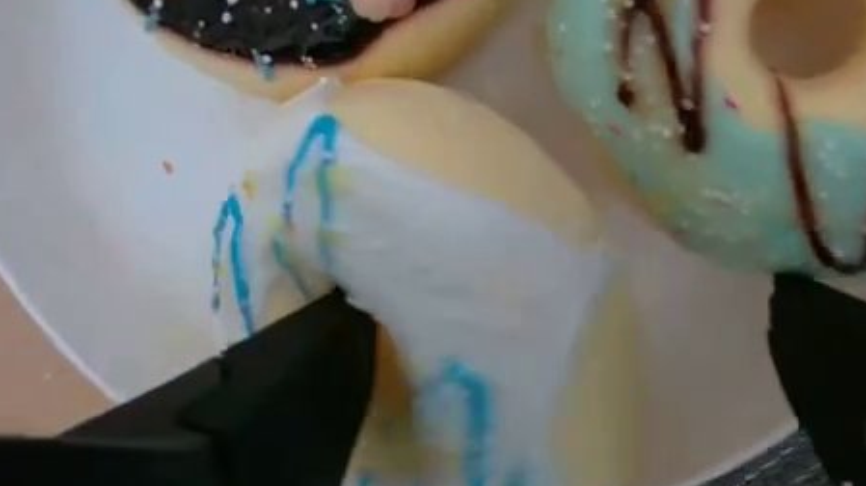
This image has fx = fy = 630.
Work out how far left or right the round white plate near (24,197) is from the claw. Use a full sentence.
Measured sideways from the fingers, the position of the round white plate near (24,197) is 103 mm left.
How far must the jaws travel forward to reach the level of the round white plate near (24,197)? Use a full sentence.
Counting only the direction the gripper points, the round white plate near (24,197) is ahead of the jaw tips by 13 mm.
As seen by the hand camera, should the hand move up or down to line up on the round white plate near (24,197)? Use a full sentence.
The gripper, to aim squarely at the round white plate near (24,197), must move in the image up.
